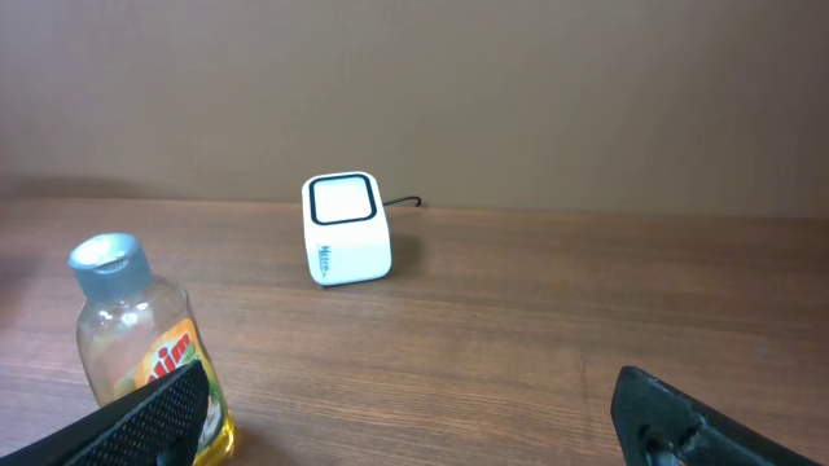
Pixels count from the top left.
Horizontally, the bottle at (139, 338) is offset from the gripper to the left.
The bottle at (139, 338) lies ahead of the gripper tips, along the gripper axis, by ninety-eight millimetres.
